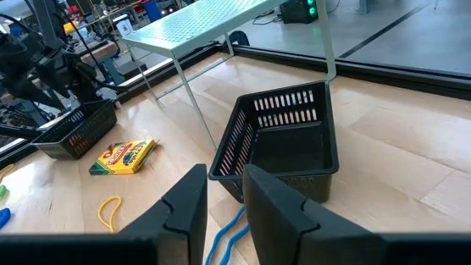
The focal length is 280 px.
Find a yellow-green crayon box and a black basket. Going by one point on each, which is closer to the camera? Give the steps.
Yellow-green crayon box: at (121, 160), depth ≈ 44.1 cm
Black basket: at (279, 134), depth ≈ 35.6 cm
Depths: 35.6 < 44.1
Answer: black basket
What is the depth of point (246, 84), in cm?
52.5
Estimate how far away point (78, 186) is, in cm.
44.7
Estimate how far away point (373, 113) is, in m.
0.328
